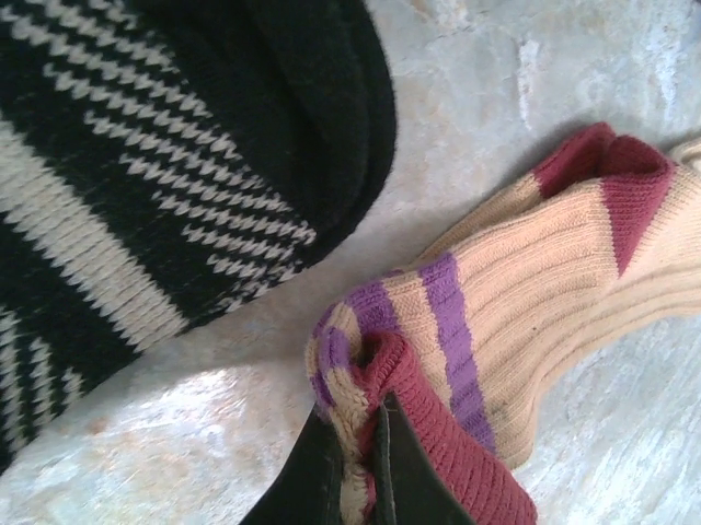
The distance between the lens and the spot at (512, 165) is 12.9 centimetres.
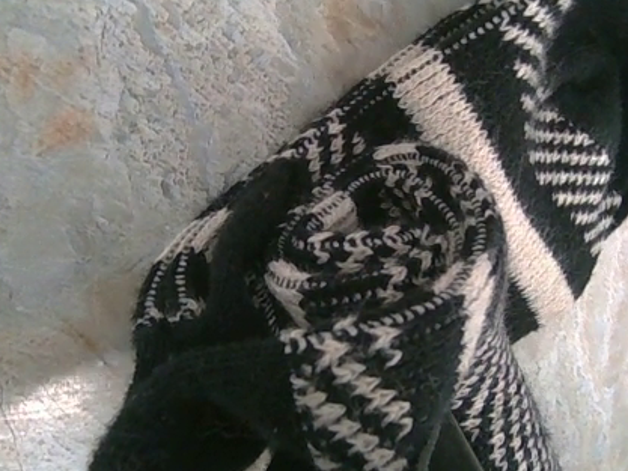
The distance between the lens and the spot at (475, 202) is 8.4 centimetres.
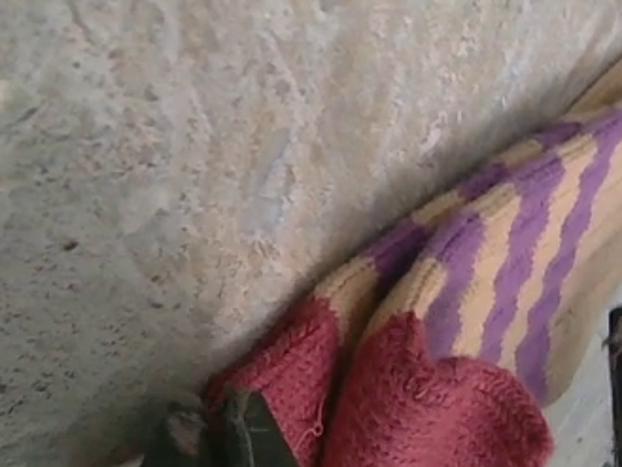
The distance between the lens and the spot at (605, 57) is 14.8 centimetres.
